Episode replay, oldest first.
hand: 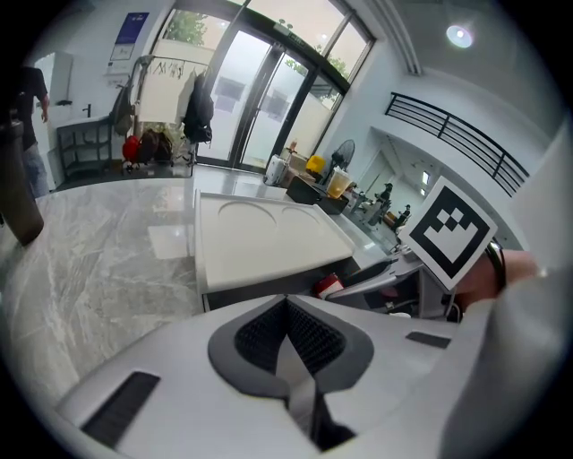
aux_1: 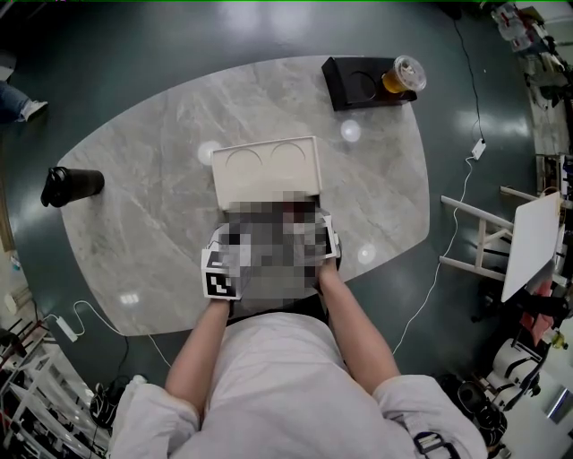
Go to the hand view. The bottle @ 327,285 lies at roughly 17.7 cm from the camera.
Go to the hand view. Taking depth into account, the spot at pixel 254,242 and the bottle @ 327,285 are 11.7 cm apart.
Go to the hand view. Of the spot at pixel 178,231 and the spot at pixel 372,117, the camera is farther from the spot at pixel 372,117.
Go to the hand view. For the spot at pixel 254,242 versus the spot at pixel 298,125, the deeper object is the spot at pixel 298,125.
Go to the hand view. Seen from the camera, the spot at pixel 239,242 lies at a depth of 13.9 cm.
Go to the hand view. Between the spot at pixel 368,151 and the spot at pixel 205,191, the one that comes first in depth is the spot at pixel 205,191.
